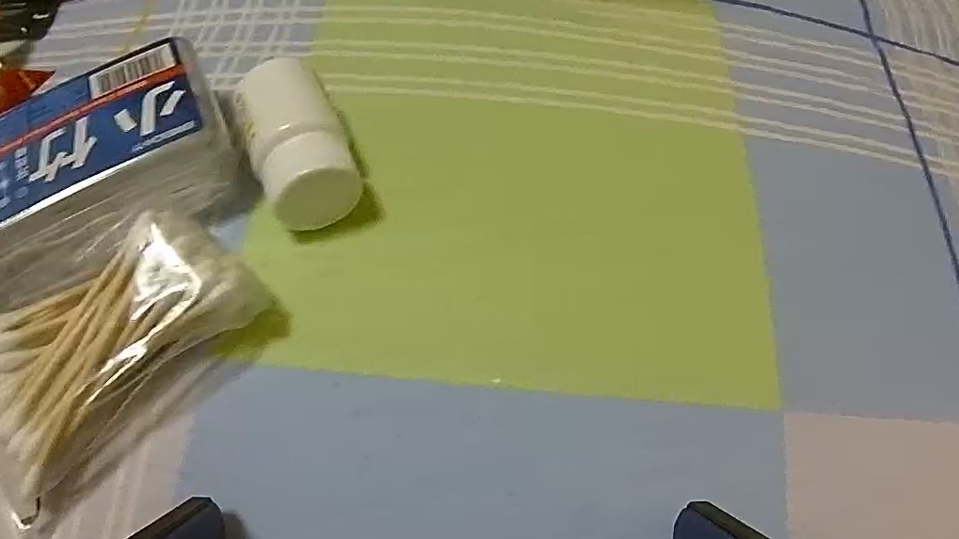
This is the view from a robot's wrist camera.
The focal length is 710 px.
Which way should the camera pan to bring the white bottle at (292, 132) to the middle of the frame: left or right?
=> left
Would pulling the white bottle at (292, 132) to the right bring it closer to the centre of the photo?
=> yes
